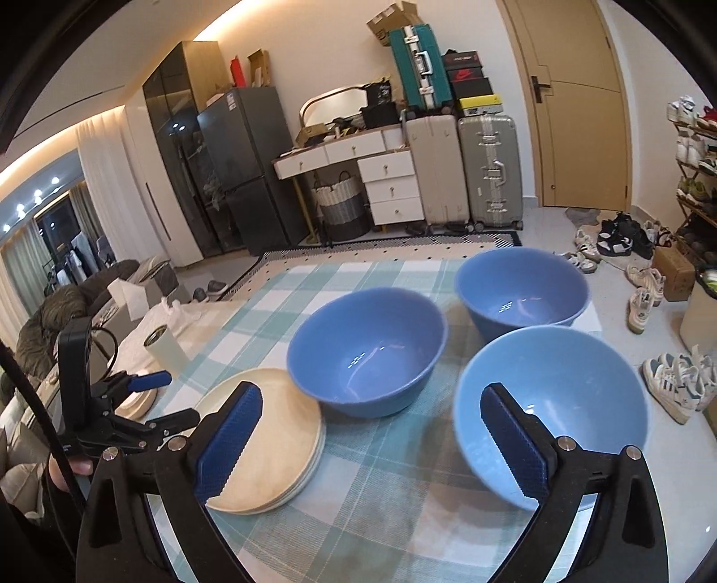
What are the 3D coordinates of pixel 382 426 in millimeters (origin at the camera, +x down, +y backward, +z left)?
(138, -308, -13)

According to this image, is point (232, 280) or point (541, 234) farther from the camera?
point (232, 280)

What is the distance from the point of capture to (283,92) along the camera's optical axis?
1.847 m

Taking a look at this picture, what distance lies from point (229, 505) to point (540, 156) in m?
2.789

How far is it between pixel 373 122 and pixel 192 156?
1.963 metres

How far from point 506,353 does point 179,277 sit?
12.095 ft

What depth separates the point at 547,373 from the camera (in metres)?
0.246

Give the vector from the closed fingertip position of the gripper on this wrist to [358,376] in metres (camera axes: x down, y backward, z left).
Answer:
(0.050, -0.230, 0.018)

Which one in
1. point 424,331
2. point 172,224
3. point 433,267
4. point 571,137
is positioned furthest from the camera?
point 172,224

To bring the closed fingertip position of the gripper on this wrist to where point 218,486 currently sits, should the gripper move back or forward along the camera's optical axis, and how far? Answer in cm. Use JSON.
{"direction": "back", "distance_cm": 6.5}

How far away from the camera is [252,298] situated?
2.066ft

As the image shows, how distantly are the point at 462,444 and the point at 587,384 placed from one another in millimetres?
166

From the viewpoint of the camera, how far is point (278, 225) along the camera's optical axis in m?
2.244

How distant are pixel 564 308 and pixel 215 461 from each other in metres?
0.411

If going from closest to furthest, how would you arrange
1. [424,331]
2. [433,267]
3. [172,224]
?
[424,331] → [433,267] → [172,224]

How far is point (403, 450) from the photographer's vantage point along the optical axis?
0.276 metres

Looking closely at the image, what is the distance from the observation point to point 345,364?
1.206ft

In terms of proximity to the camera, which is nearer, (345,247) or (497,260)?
(497,260)

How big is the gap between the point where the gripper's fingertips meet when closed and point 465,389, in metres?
0.122

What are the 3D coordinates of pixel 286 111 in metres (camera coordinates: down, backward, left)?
(-1.855, -1.981, 0.798)

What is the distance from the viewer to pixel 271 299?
60.3 centimetres

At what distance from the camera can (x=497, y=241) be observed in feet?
5.369

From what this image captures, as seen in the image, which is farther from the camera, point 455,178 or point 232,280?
point 232,280

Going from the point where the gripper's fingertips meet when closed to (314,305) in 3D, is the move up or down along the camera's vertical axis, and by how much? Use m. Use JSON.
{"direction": "up", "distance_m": 0.048}

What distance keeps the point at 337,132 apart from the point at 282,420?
1.997m

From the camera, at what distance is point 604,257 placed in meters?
1.219

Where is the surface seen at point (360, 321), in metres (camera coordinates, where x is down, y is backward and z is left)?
(0.015, -0.381, 0.015)
